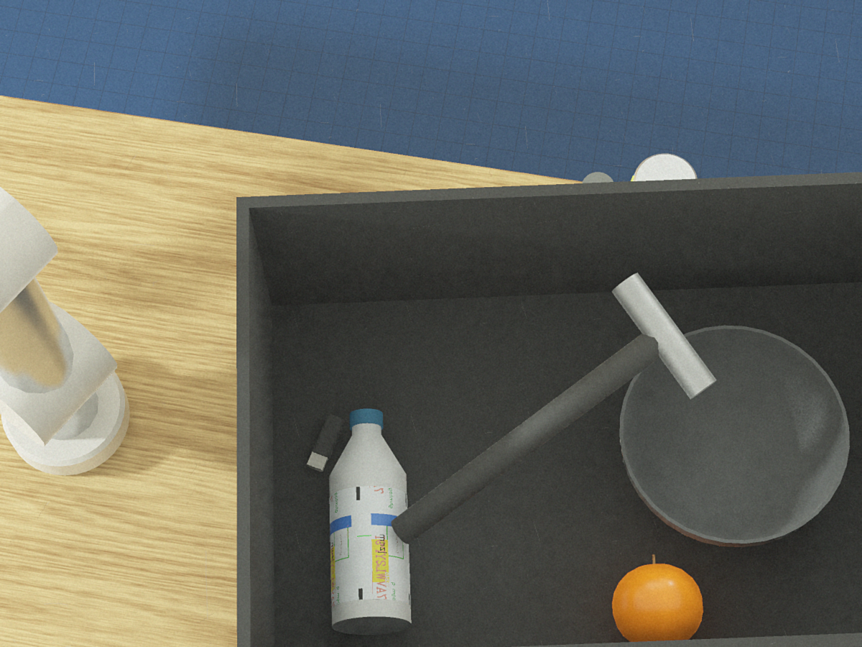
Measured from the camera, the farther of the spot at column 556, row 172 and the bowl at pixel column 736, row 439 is the spot at column 556, row 172.
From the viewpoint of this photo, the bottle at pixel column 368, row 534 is 6ft away.
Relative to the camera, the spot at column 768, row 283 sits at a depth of 6ft.
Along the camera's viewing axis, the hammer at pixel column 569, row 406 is 6ft out.
